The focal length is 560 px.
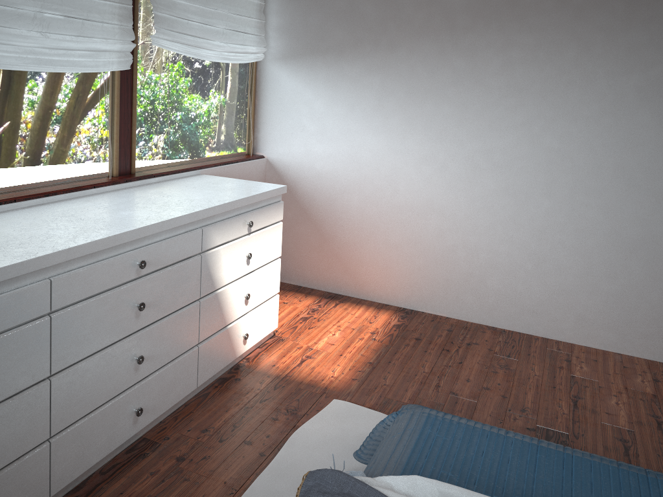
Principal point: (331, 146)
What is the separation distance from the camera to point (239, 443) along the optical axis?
227 cm

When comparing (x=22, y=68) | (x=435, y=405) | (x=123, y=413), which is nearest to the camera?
(x=123, y=413)

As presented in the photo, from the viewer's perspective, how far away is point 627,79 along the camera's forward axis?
3168 mm

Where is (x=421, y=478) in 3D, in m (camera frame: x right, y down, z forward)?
(0.24, 0.88, 1.50)

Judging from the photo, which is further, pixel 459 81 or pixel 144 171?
pixel 459 81

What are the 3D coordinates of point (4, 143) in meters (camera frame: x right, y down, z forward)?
(-1.37, -0.01, 2.36)

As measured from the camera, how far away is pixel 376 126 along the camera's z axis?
3.78 meters

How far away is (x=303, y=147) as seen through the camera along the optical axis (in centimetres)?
401

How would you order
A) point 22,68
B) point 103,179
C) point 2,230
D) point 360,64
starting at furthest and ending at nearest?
point 360,64
point 103,179
point 22,68
point 2,230

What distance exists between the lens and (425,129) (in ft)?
12.0

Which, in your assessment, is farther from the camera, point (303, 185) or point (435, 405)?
point (303, 185)

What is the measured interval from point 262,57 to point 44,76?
1.72m

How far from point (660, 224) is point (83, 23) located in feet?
10.4

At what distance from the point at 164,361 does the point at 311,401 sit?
2.36 feet

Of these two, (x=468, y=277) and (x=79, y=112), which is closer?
(x=79, y=112)

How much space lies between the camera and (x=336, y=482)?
1.46m

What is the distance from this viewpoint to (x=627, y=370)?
3079 millimetres

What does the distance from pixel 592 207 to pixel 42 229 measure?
2850 mm

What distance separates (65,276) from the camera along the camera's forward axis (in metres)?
1.82

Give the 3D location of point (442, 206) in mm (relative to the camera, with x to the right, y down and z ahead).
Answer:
(715, 387, 3640)

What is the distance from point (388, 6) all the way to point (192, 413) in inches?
103

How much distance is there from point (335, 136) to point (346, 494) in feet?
8.70

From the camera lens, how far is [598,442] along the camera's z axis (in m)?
2.41
